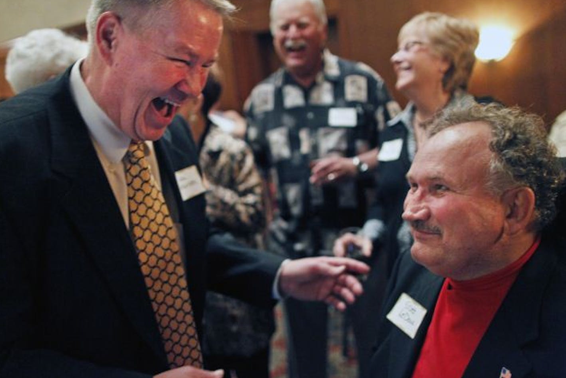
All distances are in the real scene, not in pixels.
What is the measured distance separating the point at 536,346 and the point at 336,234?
4.87ft

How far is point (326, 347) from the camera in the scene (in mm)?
2602

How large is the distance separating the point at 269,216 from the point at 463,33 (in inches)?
68.8

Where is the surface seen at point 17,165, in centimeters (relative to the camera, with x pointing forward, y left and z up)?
(115, 62, 5)

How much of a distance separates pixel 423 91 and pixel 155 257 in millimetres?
1409

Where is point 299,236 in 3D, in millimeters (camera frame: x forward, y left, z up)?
(2688, -91, -256)

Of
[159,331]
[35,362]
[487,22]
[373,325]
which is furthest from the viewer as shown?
[373,325]

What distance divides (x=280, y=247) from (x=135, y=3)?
176 cm

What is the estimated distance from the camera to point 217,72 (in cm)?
277

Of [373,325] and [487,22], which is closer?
[487,22]

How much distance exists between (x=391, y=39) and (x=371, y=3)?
0.22m

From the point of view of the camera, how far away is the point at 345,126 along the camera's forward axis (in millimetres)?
2600

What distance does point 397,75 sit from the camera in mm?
2577

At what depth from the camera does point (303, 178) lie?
8.72 feet

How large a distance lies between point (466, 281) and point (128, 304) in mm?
913

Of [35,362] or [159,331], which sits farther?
[159,331]

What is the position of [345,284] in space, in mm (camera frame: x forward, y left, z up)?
(1694, -212, -325)

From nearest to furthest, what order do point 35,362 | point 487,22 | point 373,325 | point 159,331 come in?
1. point 35,362
2. point 159,331
3. point 487,22
4. point 373,325

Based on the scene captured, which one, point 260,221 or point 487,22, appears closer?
point 487,22

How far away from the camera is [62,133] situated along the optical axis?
4.10 ft

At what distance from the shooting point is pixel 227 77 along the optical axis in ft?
14.7

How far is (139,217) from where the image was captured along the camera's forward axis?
1.40m

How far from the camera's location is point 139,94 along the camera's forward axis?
1.24 metres
